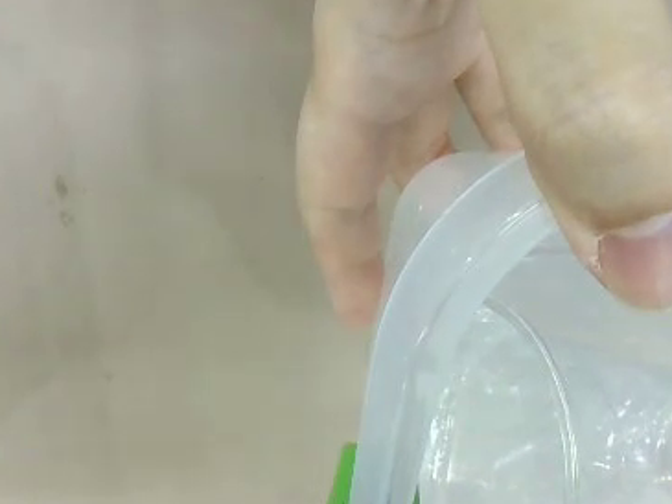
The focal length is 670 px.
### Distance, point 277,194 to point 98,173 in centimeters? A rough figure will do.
That's roughly 8 cm.

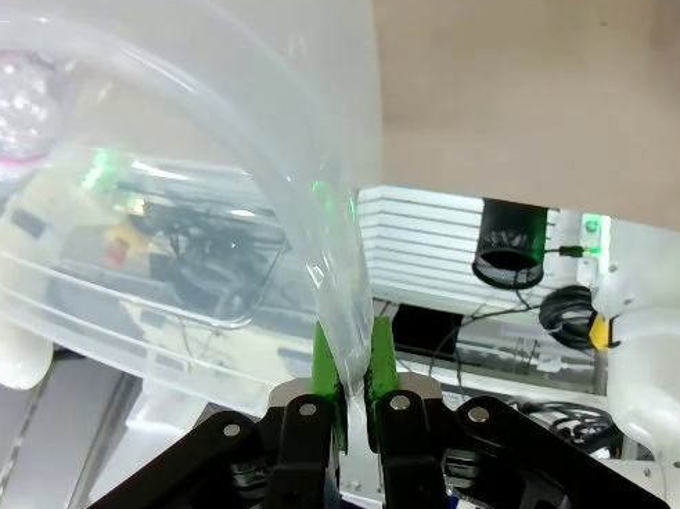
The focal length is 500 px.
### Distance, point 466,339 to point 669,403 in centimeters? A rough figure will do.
That's roughly 53 cm.

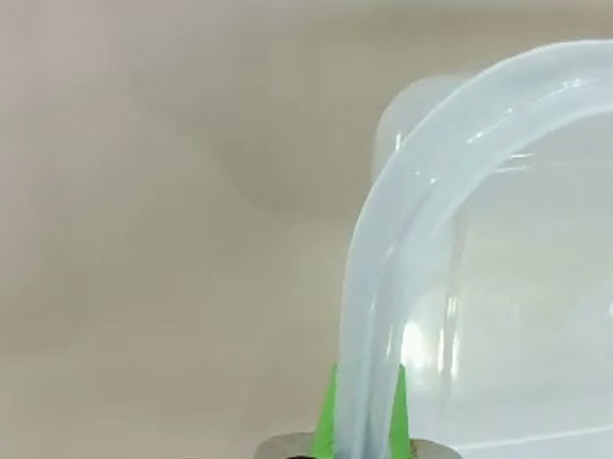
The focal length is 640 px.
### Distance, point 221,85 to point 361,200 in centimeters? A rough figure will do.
That's roughly 9 cm.

